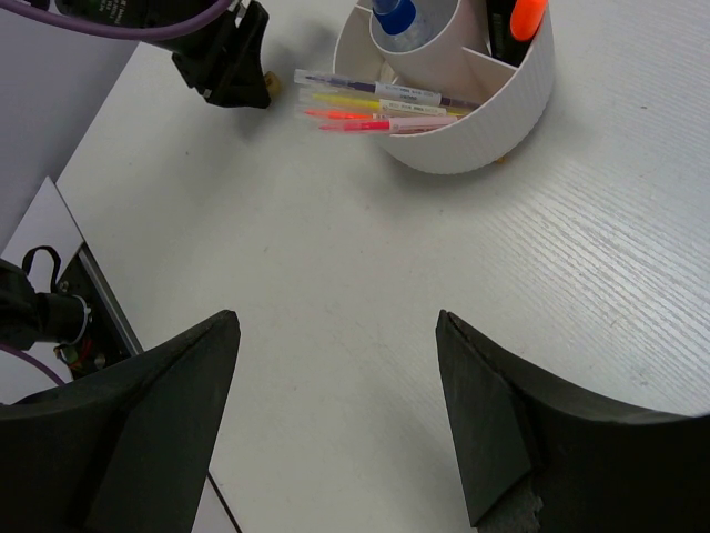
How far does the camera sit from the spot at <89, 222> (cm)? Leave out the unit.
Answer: 63.7
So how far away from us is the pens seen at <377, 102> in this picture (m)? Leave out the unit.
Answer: 0.289
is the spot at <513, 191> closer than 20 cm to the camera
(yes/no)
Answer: No.
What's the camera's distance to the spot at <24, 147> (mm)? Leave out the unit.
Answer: 686
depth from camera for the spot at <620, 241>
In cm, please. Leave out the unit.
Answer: 29.4
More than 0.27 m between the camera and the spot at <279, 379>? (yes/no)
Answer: Yes.
